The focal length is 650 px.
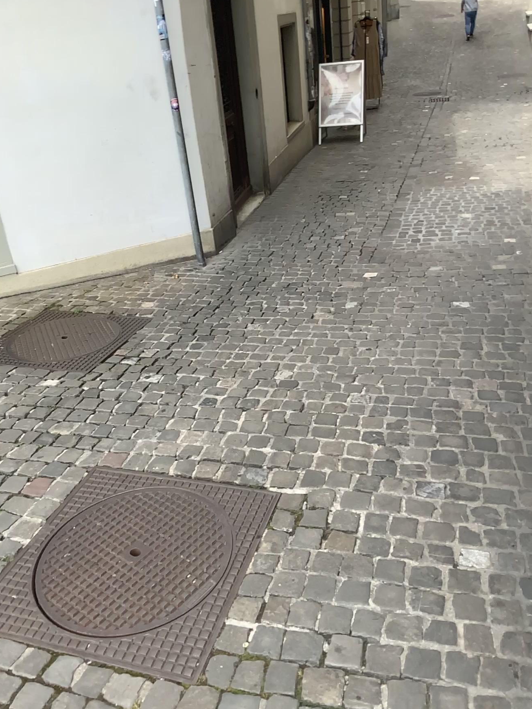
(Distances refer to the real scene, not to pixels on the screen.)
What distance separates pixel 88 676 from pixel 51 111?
12.2 feet

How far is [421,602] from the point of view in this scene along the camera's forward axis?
6.17 ft

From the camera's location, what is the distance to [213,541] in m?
2.21

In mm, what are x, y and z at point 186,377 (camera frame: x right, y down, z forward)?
(-410, 115, 3319)

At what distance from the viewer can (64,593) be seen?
205 cm

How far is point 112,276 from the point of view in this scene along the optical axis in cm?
490

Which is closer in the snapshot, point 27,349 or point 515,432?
point 515,432

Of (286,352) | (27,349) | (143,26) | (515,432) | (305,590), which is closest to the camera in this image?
(305,590)

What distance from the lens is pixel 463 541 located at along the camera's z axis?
209 centimetres

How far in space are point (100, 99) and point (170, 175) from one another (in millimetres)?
741

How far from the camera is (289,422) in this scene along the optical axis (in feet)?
9.30

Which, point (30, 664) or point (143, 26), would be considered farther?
point (143, 26)

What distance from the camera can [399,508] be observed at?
226 centimetres

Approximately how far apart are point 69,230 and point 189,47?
1604mm

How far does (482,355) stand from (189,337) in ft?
5.33

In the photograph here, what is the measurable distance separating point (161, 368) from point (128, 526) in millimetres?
1258

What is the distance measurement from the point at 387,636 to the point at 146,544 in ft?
2.83

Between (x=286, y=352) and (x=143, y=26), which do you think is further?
(x=143, y=26)

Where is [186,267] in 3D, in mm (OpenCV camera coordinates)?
(-616, -672, 4966)

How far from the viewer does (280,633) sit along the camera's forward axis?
1836 millimetres

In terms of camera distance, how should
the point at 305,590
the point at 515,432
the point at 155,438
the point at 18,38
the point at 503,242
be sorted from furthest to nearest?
the point at 503,242, the point at 18,38, the point at 155,438, the point at 515,432, the point at 305,590

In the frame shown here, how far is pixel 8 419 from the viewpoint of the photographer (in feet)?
10.00

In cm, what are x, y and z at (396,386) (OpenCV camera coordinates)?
(61, 15, 306)
